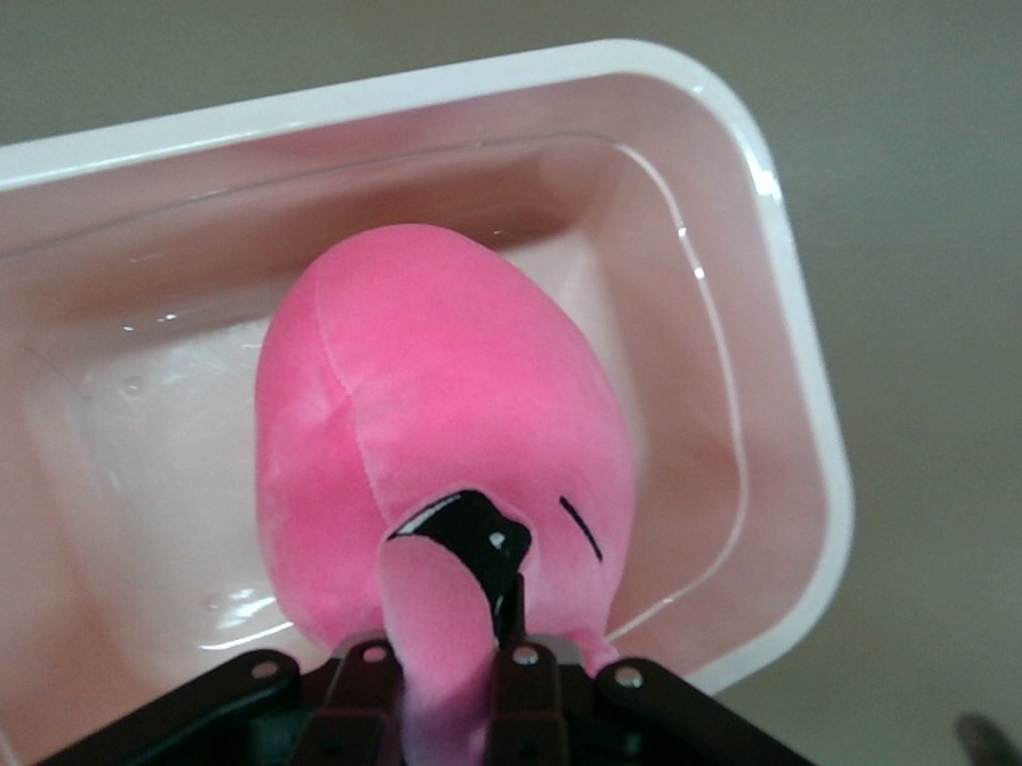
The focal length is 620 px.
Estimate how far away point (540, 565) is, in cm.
16.0
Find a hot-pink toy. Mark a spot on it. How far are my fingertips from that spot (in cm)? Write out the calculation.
Where the fingertips would meet: at (474, 610), depth ≈ 16.4 cm
Hot-pink toy: at (444, 447), depth ≈ 17.9 cm
Ahead = object depth - fingertip depth = 17.9 - 16.4 = 1.5 cm
Right of the fingertips ≈ -0.9 cm
Down from the fingertips ≈ -4.2 cm
Straight-line distance = sqrt(ahead^2 + right^2 + down^2) = sqrt(1.5^2 + (-0.9)^2 + (-4.2)^2) = 4.5 cm
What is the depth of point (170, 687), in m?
0.308
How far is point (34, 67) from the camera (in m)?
0.288
